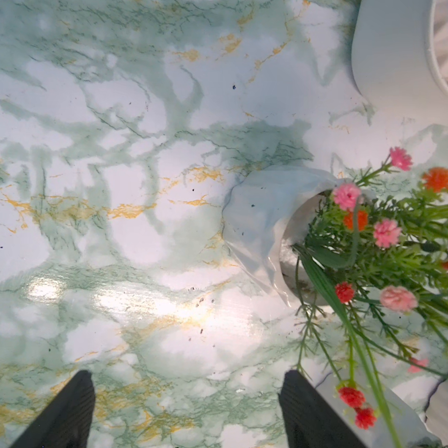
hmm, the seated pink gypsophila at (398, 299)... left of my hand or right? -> The seated pink gypsophila at (398, 299)? right.
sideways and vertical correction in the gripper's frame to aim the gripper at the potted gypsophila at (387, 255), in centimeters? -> It's 8.3 centimeters to the right and 2.6 centimeters up in the gripper's frame.
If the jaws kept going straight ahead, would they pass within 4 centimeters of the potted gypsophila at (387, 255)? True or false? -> false
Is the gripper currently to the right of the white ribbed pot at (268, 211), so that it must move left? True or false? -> false
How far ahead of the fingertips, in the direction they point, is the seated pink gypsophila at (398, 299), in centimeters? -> I'd say 2.2 centimeters.
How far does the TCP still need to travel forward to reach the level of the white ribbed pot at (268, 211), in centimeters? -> It's 10.1 centimeters.
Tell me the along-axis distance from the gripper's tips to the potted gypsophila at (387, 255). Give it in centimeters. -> Something like 3.6 centimeters.
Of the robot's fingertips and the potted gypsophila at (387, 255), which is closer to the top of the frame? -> The potted gypsophila at (387, 255) is nearer the top of the frame than the robot's fingertips.
